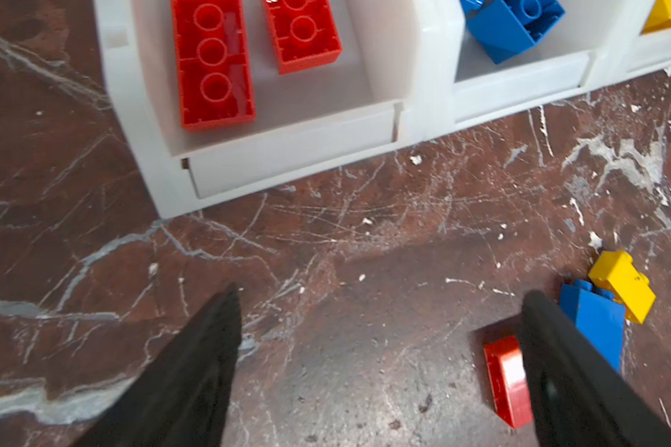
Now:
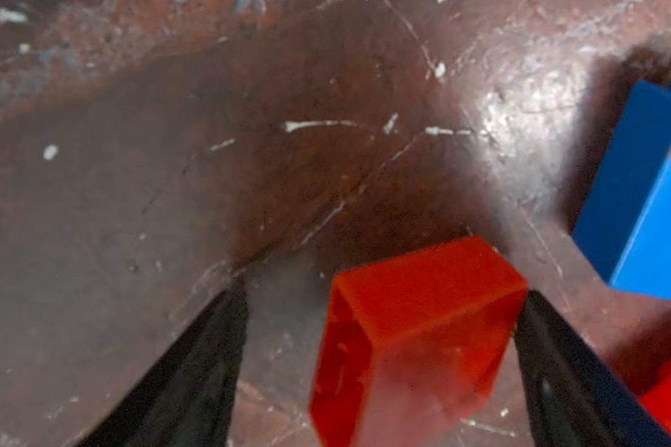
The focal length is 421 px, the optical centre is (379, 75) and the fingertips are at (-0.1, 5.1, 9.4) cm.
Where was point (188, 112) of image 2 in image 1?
[414, 268]
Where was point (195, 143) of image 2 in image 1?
[414, 281]
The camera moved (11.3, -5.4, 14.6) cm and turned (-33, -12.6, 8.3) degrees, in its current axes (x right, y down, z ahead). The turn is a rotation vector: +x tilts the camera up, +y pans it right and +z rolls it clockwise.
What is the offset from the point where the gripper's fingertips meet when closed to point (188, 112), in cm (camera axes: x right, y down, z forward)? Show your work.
In image 1: (414, 268)
Lens distortion: small
With the camera's turn undone = (414, 268) rotated by (33, 12.6, -8.3) degrees = (515, 2)
Disparity in x = 515 - 188 = 327 px
Pixels from centre = 515 - 379 = 136 px
Depth = (focal length * move right - pixels from centre * move ahead) / disparity = (421 * 11.3 - 136 * 14.6) / 327 = (4757.3 - 1985.6) / 327 = 2771.7 / 327 = 8.5 cm
Right of the camera = (x - centre x) * depth / focal length = (188 - 379) * 8.5 / 421 = -3.9 cm
Down from the camera = (y - centre y) * depth / focal length = (112 - 75) * 8.5 / 421 = 0.7 cm
From the fingertips = (right, down, depth) - fingertips = (-3.9, 0.7, 8.5) - (-0.1, 5.1, 9.4) = (-3.8, -4.4, -0.9) cm
Between the fingers? no
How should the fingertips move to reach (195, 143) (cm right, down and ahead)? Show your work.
In image 1: (414, 281)
Lens distortion: small
With the camera's turn undone = (414, 281) rotated by (33, 12.6, -8.3) degrees = (516, 13)
Disparity in x = 516 - 195 = 321 px
Pixels from centre = 516 - 379 = 137 px
Depth = (focal length * move right - pixels from centre * move ahead) / disparity = (421 * 11.3 - 137 * 14.6) / 321 = (4757.3 - 2000.2) / 321 = 2757.1 / 321 = 8.6 cm
Right of the camera = (x - centre x) * depth / focal length = (195 - 379) * 8.6 / 421 = -3.8 cm
Down from the camera = (y - centre y) * depth / focal length = (143 - 75) * 8.6 / 421 = 1.4 cm
From the fingertips = (right, down, depth) - fingertips = (-3.8, 1.4, 8.6) - (-0.1, 5.1, 9.4) = (-3.7, -3.7, -0.8) cm
Between the fingers? no
